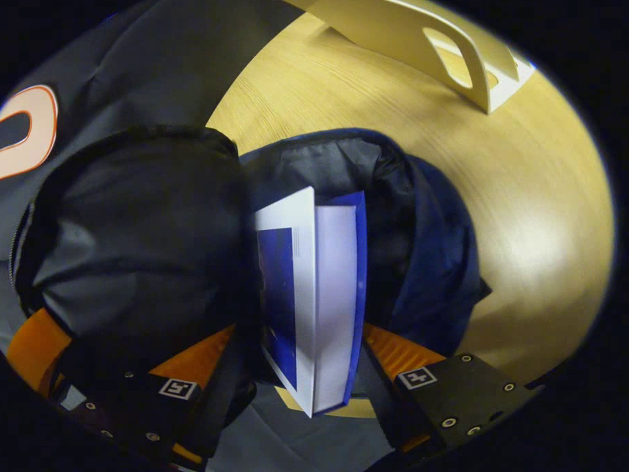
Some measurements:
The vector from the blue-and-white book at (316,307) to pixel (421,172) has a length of 15.6 cm.
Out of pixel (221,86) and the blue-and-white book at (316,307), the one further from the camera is pixel (221,86).
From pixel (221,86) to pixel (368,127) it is 42.6 cm.
